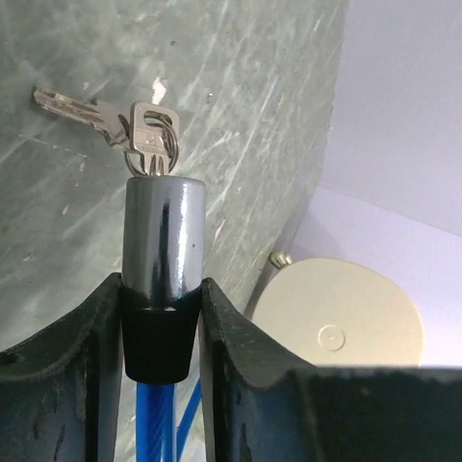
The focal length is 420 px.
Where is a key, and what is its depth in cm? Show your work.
Pixel: (99, 115)
Edges: (45, 88), (128, 135)
Span in pixels = √((128 - 45)² + (135 - 88)²) = 95 px
True span ≈ 3.0 cm
Distance from the camera = focal length × true span / span in pixels = 420 × 3.0 / 95 = 13.3 cm
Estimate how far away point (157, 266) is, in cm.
12.1
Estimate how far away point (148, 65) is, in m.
0.15
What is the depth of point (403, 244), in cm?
90.2
